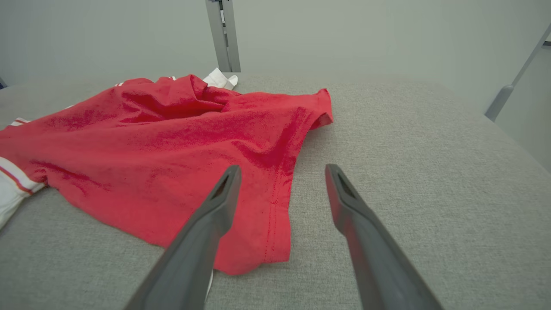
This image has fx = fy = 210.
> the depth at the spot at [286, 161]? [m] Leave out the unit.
0.211
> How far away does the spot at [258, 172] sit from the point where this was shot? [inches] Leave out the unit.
8.0
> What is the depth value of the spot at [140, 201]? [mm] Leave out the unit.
192
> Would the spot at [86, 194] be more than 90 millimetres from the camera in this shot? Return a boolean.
true
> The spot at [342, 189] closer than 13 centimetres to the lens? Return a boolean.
true
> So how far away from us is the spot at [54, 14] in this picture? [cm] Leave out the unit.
65.8
